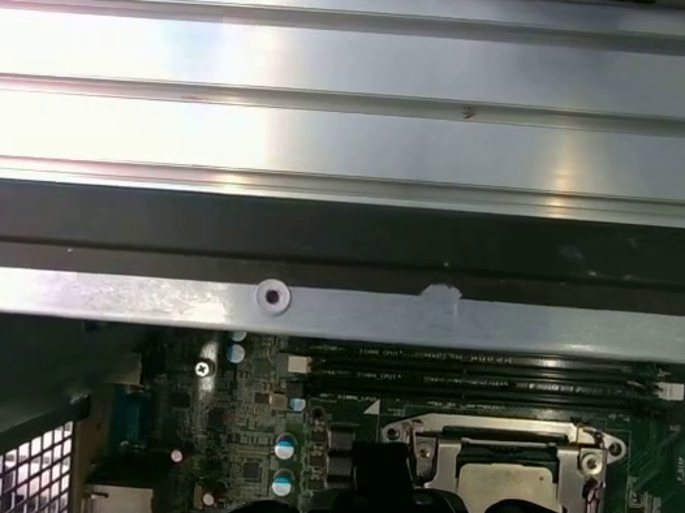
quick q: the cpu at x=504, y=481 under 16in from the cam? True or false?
True.

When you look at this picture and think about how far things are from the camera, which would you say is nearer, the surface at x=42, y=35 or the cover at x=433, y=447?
The cover at x=433, y=447.

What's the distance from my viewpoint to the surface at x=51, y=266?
Approximately 2.8in.

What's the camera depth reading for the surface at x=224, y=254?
Approximately 2.8in.

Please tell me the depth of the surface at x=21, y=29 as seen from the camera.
Approximately 9.8in.

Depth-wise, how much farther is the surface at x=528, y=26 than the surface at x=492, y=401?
Approximately 1.4in.

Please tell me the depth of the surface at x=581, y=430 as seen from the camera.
Approximately 8.4in.

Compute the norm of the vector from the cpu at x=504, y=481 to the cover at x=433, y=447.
Approximately 1.2in.

